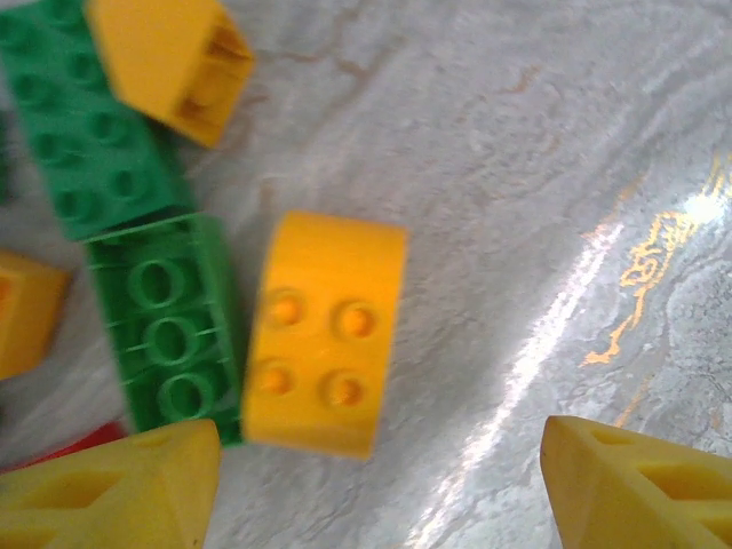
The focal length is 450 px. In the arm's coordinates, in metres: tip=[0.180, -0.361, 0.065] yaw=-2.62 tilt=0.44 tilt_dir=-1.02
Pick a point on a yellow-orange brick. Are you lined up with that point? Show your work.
Yellow-orange brick: pixel (324, 332)
Spot straight below the gripper: (378, 423)
Error right in the picture: about -0.013 m
Error up in the picture: about 0.022 m
Picture right, in the arm's axes = (cos(yaw), sin(yaw)) = (cos(-2.62), sin(-2.62)) = (-0.867, -0.498)
Picture up, in the arm's axes = (-sin(yaw), cos(yaw)) = (0.498, -0.867)
Move = error right * picture right + error up * picture up = -0.013 * (-0.867, -0.498) + 0.022 * (0.498, -0.867) = (0.022, -0.013) m
Goal = tip + move = (0.180, -0.361) + (0.022, -0.013) = (0.202, -0.374) m
Length of the move = sqrt(0.022^2 + (-0.013)^2) = 0.026 m
Lined up (within 0.02 m)? 0.026 >= 0.02, so no
